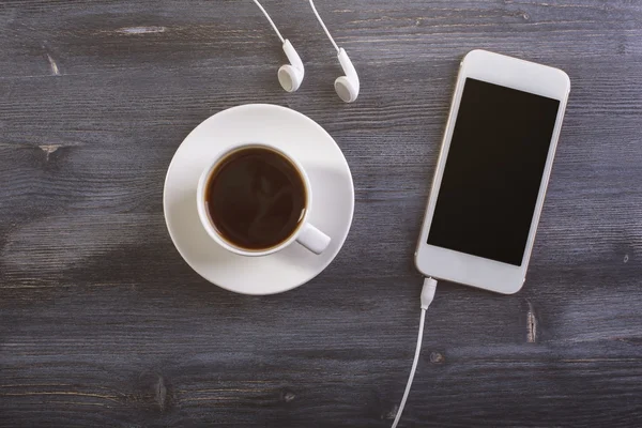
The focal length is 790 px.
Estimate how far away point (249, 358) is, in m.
0.45
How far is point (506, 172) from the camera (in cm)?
44.2
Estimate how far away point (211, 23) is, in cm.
44.6
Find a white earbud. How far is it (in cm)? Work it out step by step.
Pixel: (348, 79)
Edges: (342, 48), (349, 102)
Size in pixels = √((349 - 342)² + (102 - 48)²) = 54 px
True size ≈ 2.9 cm
Depth = focal length · true size / size in pixels = 790 · 2.9 / 54 = 42.4 cm
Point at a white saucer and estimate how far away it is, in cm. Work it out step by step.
Pixel: (321, 211)
Edges: (201, 275), (315, 123)
Size in pixels = √((315 - 201)² + (275 - 123)²) = 190 px
True size ≈ 10.0 cm
Depth = focal length · true size / size in pixels = 790 · 10.0 / 190 = 41.6 cm
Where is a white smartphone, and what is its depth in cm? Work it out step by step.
Pixel: (492, 172)
Edges: (464, 284), (518, 59)
Size in pixels = √((518 - 464)² + (284 - 59)²) = 231 px
True size ≈ 12.9 cm
Depth = focal length · true size / size in pixels = 790 · 12.9 / 231 = 44.1 cm
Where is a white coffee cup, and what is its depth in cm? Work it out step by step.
Pixel: (299, 232)
Edges: (199, 180), (329, 241)
Size in pixels = √((329 - 199)² + (241 - 180)²) = 144 px
True size ≈ 7.0 cm
Depth = focal length · true size / size in pixels = 790 · 7.0 / 144 = 38.4 cm
